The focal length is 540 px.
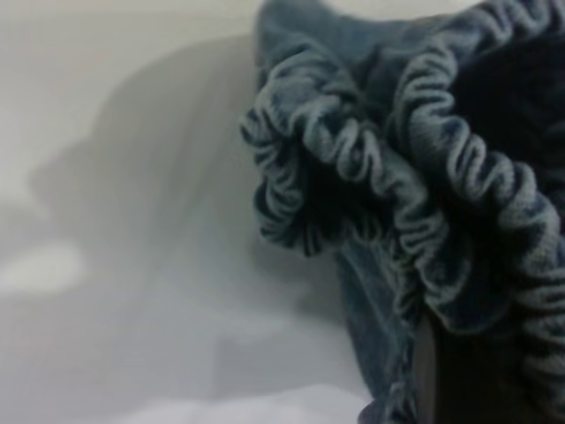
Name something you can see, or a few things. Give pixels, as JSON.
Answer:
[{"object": "lifted waistband", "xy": [387, 177]}]

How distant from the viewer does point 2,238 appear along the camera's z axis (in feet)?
0.789
